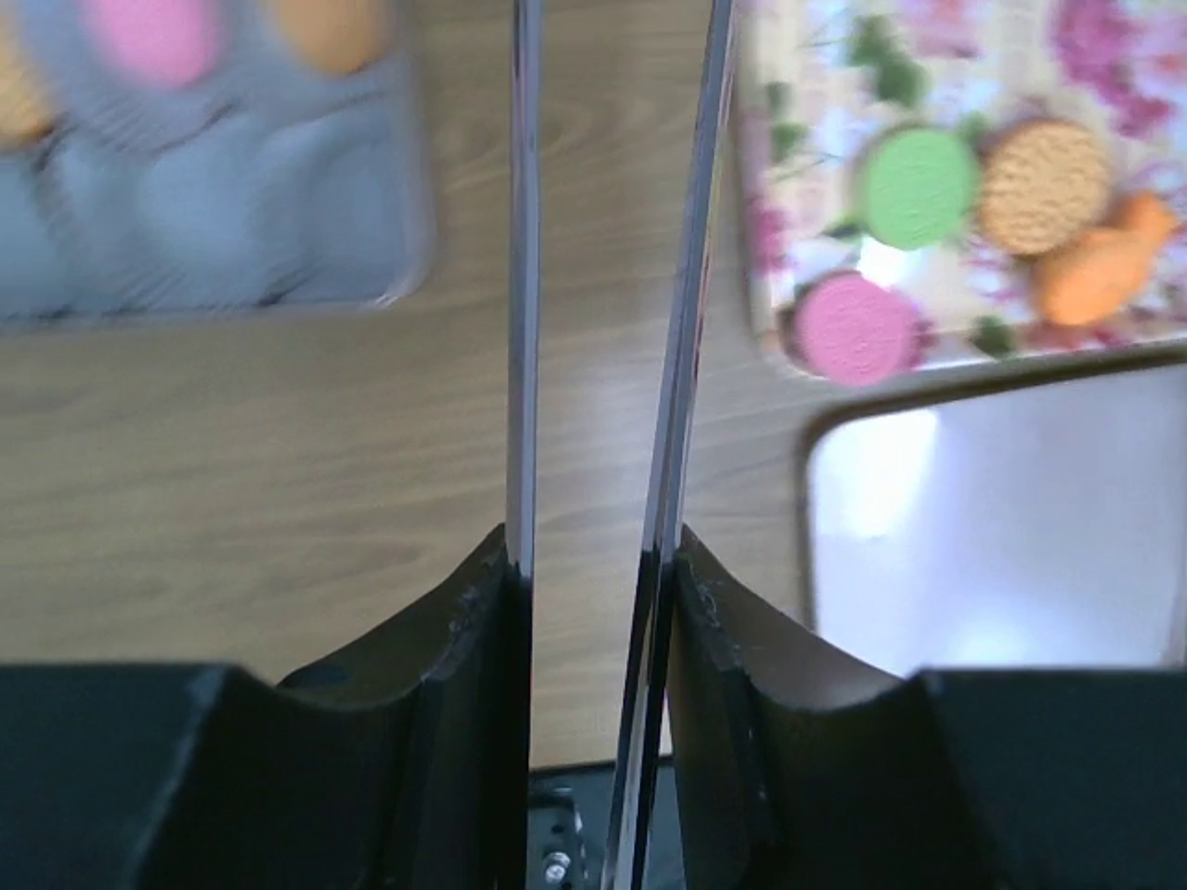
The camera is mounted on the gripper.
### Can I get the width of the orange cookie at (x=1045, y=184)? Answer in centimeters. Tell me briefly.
About 5.0 centimeters, judging by the image.

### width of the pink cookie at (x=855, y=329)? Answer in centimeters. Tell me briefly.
5.0 centimeters wide.

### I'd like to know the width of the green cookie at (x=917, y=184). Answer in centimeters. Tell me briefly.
Somewhere near 4.4 centimeters.

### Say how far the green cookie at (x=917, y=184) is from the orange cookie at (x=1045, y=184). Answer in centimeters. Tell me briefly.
I'd say 4.7 centimeters.

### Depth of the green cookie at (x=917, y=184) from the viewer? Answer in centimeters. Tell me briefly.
Approximately 27.1 centimeters.

